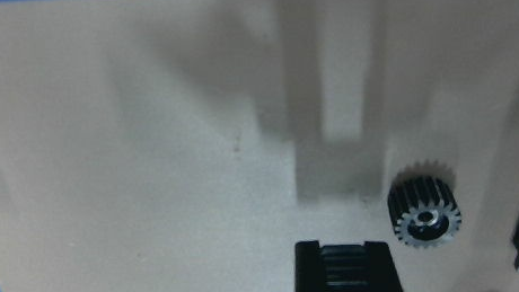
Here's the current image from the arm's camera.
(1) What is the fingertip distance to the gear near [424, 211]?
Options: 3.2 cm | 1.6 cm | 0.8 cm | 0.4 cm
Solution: 3.2 cm
